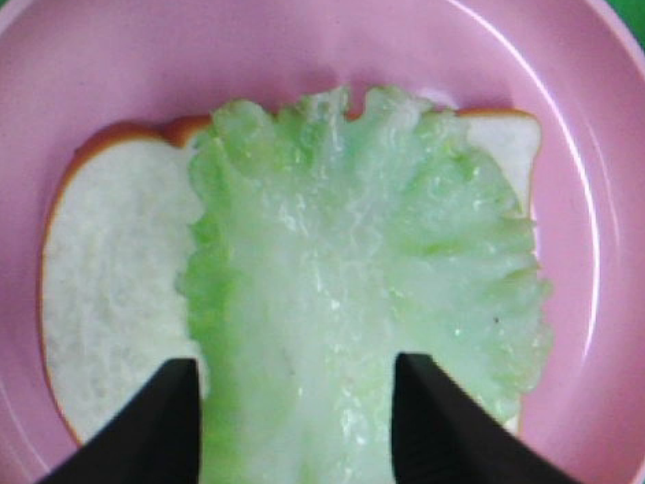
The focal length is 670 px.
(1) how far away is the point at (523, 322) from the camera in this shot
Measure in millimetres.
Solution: 182 millimetres
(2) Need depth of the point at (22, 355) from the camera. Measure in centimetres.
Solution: 17.1 centimetres
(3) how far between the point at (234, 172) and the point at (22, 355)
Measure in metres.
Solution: 0.073 metres
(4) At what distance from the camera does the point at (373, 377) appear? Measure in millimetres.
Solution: 172 millimetres
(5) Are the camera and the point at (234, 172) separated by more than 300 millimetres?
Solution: No
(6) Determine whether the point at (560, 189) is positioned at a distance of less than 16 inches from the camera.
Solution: Yes
